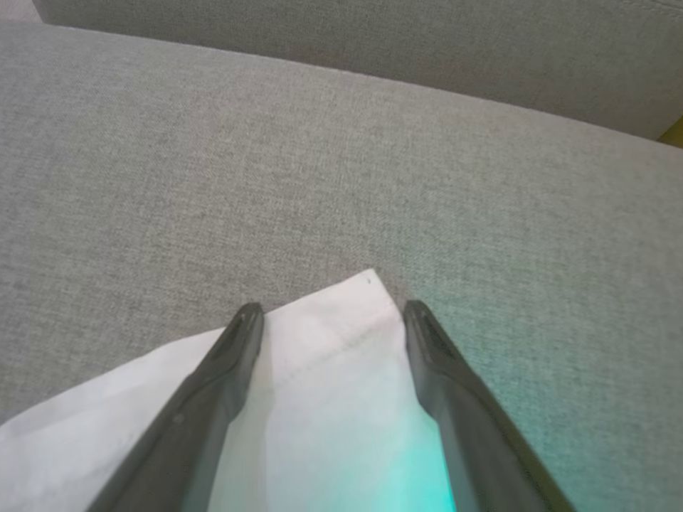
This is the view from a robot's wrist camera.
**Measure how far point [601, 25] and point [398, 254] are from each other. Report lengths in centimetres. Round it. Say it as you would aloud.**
Twenty-six centimetres.

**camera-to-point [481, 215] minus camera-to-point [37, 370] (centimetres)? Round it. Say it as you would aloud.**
Four centimetres.

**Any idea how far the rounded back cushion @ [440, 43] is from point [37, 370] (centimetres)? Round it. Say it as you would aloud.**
Thirty centimetres.

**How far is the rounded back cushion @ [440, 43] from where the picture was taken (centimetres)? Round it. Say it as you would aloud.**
Twenty-six centimetres.

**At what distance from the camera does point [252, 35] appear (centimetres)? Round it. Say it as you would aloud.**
Twenty-seven centimetres.

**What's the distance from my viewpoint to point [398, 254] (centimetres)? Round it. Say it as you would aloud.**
Eleven centimetres.

